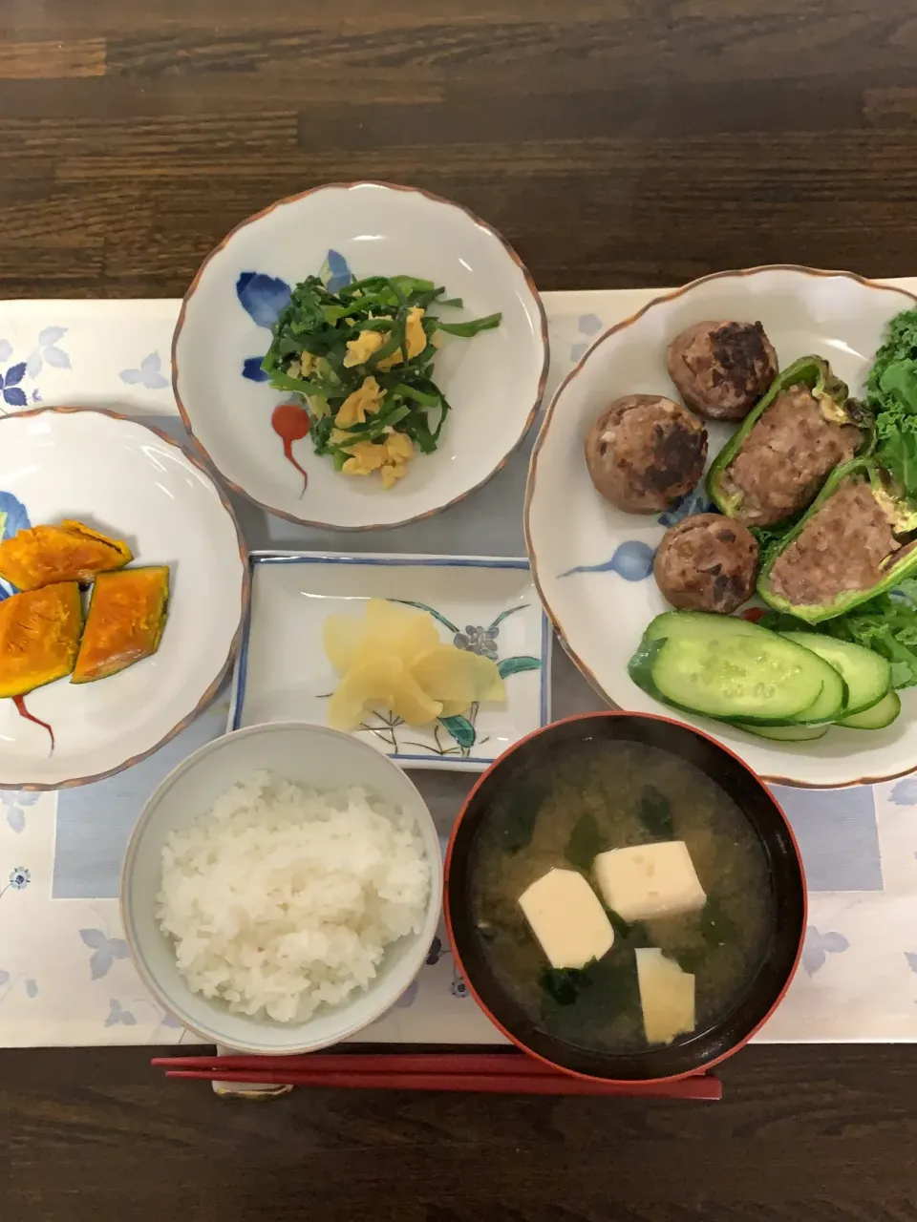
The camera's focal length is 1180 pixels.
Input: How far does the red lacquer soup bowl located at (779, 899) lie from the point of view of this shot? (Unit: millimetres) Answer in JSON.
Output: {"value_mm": 392}
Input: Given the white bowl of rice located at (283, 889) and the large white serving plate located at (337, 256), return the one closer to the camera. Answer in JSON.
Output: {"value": "white bowl of rice"}
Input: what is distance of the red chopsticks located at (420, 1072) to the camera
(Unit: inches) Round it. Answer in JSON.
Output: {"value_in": 17}
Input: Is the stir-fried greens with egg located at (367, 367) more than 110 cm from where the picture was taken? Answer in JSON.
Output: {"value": false}
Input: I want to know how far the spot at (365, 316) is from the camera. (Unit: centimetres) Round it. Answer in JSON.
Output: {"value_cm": 48}
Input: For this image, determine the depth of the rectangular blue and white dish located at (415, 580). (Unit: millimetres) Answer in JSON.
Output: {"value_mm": 472}
